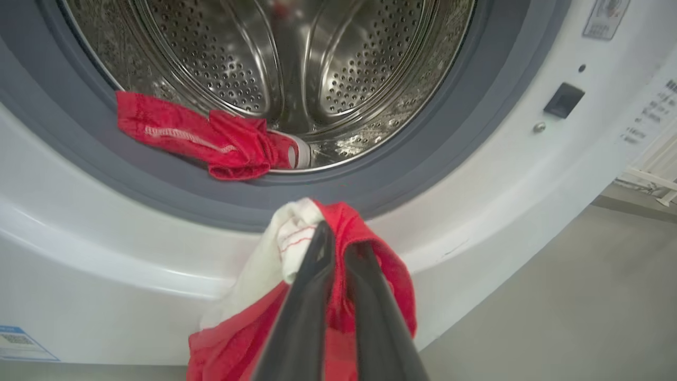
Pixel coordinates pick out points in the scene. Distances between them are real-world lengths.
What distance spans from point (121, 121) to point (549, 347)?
0.857 metres

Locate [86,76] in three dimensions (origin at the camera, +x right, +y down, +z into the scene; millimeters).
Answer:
(-182, -78, 177)

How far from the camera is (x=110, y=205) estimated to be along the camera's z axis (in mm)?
191

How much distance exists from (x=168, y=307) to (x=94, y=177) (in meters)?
0.154

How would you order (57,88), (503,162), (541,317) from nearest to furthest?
1. (57,88)
2. (503,162)
3. (541,317)

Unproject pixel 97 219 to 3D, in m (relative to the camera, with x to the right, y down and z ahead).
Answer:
(-0.190, 0.027, 0.197)

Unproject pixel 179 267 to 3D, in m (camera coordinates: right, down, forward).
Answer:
(-0.150, 0.078, 0.241)

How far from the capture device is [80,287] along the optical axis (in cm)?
22.1

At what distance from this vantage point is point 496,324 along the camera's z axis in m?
0.578

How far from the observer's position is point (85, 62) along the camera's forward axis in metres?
0.179

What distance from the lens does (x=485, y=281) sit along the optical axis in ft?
0.985

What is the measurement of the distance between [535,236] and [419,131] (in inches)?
6.39

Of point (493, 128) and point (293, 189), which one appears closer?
point (493, 128)

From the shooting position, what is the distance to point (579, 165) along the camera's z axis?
19.7 cm

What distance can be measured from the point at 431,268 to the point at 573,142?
0.163 meters

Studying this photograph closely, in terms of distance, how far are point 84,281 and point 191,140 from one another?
156 millimetres

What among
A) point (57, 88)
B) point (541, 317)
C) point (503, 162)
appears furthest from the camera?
point (541, 317)

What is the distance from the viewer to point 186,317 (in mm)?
274

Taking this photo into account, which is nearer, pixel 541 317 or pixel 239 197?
pixel 239 197

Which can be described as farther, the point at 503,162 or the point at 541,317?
the point at 541,317

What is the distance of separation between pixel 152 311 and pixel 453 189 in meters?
0.319

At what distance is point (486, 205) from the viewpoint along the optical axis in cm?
23.2

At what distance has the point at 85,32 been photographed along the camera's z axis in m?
0.185
